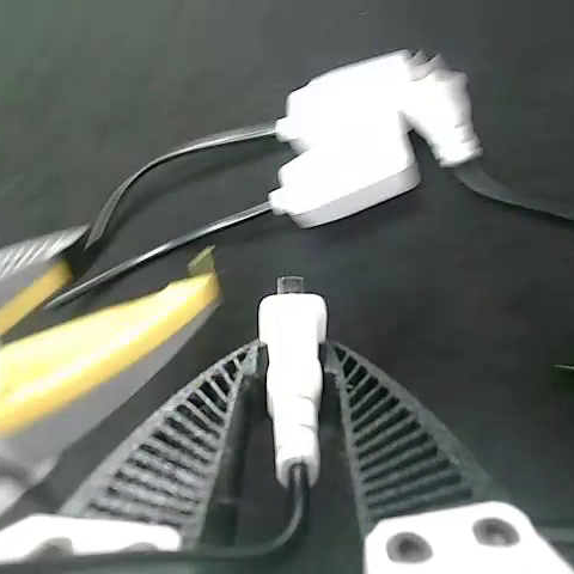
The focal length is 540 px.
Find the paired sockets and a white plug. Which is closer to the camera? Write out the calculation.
Paired sockets: at (356, 136), depth ≈ 22.9 cm
White plug: at (293, 324), depth ≈ 13.1 cm
Depths: 13.1 < 22.9
Closer to the camera: white plug
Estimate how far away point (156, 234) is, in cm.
27.7
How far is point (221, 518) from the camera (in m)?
0.09
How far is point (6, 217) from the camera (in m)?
0.32
